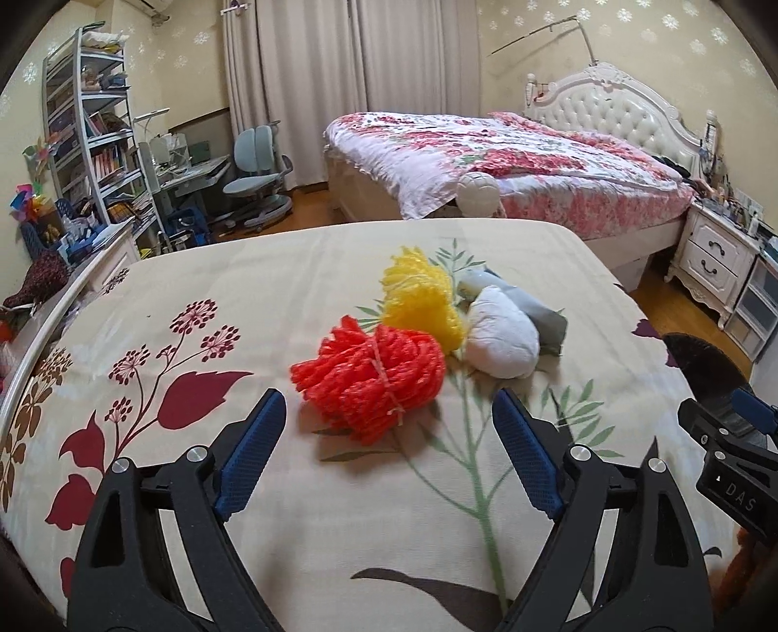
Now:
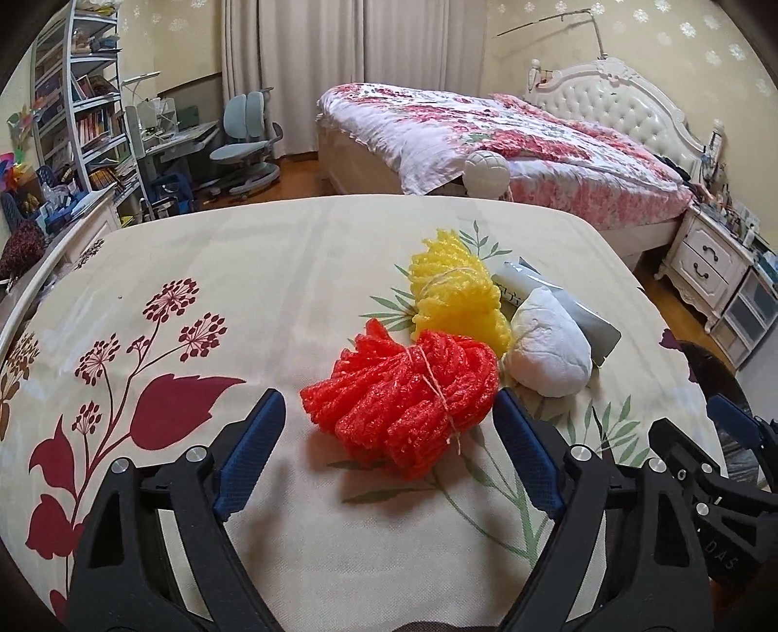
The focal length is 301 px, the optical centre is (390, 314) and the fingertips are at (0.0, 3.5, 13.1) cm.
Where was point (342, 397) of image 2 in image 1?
[317, 373]
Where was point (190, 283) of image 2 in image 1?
[210, 303]
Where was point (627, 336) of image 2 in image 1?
[594, 327]
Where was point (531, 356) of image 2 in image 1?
[479, 342]
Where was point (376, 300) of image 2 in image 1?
[361, 309]
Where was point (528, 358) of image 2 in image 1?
[477, 345]
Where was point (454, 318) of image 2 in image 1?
[410, 315]
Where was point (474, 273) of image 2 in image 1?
[426, 278]
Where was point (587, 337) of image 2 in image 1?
[537, 325]
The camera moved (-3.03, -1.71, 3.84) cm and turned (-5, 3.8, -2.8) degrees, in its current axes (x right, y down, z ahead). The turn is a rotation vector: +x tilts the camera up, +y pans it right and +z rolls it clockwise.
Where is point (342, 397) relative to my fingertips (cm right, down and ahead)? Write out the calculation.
Match in image 1: (317, 373)
Lens distortion: small
With the camera's turn undone = (317, 373) rotated by (5, -3.8, 2.8) degrees = (294, 343)
Disparity in y = 343 − 397 = -54 px
Pixels from centre = 343 − 314 = 29 px
Depth = (focal length × move down − pixels from centre × move ahead) ÷ disparity = (301 × (-1.71) − 29 × 3.84) ÷ (-54) = (-514.71 − 111.36) ÷ (-54) = -626.07 ÷ (-54) = 11.6 cm
Right of the camera = (x − centre x) × depth ÷ focal length = (342 − 390) × 11.6 ÷ 301 = -1.8 cm
Down from the camera = (y − centre y) × depth ÷ focal length = (397 − 314) × 11.6 ÷ 301 = 3.2 cm
From the fingertips = (right, down, depth) − fingertips = (-1.8, 3.2, 11.6) − (0.0, 3.5, 13.1) = (-1.8, -0.3, -1.5) cm
Between the fingers? yes
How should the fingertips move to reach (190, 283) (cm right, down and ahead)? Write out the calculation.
Match in image 1: (210, 303)
Lens distortion: too large to triangulate
Estimated depth ≈ 21.7 cm
Right of the camera ≈ -17.2 cm
Down from the camera ≈ -2.6 cm
From the fingertips = (right, down, depth) − fingertips = (-17.2, -2.6, 21.7) − (0.0, 3.5, 13.1) = (-17.2, -6.1, 8.6) cm
Between the fingers? no
